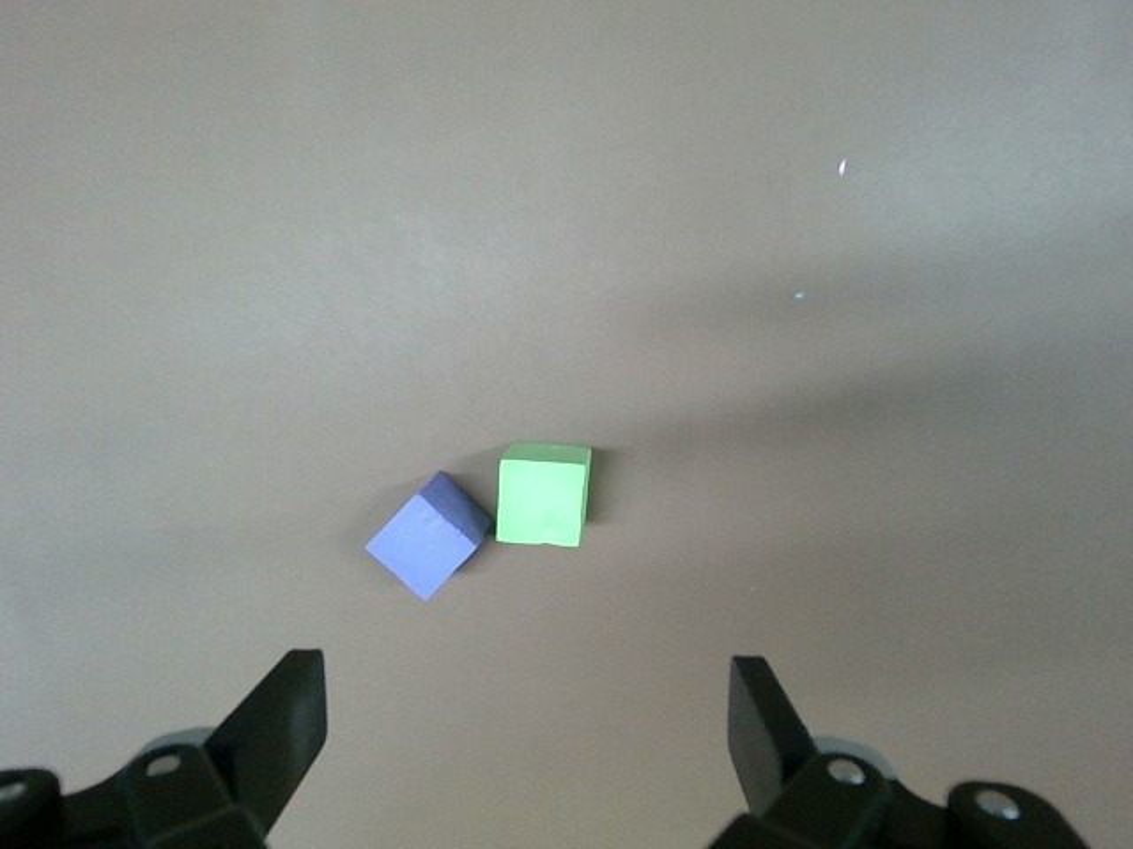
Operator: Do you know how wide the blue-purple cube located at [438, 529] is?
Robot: 79 millimetres
